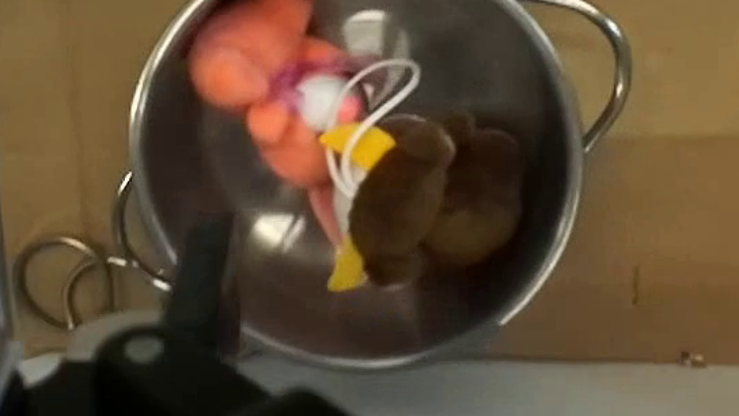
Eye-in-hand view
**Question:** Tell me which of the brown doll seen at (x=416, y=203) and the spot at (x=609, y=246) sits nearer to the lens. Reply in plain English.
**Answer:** I'd say the brown doll seen at (x=416, y=203).

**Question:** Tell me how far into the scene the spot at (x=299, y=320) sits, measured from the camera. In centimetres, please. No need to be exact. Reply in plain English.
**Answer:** About 29 cm from the camera.

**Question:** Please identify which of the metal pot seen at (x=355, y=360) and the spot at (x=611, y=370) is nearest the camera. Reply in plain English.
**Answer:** The closer one is the metal pot seen at (x=355, y=360).

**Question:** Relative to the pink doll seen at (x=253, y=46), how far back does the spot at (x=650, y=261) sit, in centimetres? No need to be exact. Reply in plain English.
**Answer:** It's 5 cm deeper.

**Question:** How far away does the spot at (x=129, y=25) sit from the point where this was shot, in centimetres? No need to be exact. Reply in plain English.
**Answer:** Looks like 32 cm.

